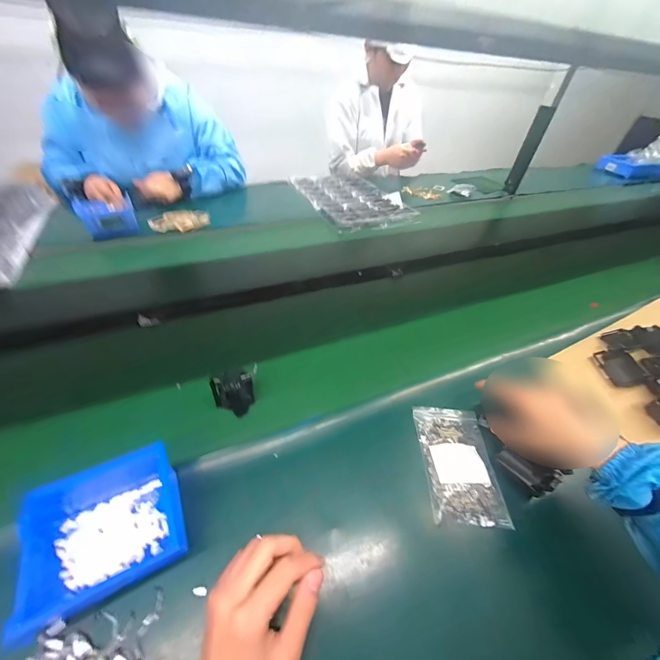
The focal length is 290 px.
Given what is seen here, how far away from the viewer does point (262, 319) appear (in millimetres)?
547

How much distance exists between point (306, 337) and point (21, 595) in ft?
1.472

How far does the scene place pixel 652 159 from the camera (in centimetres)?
144.4

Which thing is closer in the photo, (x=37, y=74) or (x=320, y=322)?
(x=320, y=322)

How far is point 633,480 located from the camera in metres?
0.270

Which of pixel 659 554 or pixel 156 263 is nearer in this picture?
pixel 659 554

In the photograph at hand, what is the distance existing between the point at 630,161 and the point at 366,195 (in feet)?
4.890

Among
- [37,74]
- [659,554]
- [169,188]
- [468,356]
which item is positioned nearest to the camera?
[659,554]

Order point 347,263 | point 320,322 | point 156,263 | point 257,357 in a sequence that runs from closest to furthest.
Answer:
point 257,357 < point 320,322 < point 156,263 < point 347,263

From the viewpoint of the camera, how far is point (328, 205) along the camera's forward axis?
0.938m

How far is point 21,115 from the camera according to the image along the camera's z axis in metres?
1.320

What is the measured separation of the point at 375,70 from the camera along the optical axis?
1128 millimetres

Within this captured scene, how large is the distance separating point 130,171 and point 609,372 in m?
1.358

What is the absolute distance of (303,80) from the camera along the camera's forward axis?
1153mm

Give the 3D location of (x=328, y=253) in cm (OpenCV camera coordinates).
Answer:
(-0.5, -30.4, 114.8)

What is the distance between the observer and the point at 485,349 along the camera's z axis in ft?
3.327

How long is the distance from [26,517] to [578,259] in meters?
1.288

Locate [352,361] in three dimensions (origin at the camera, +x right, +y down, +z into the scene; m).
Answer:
(0.047, 0.064, 0.589)

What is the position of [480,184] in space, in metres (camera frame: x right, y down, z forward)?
(0.687, -0.664, 1.316)

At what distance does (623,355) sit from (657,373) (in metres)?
0.051

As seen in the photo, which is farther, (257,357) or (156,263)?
(156,263)

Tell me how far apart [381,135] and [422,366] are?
1048 millimetres

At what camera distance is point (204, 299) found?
25.02 inches
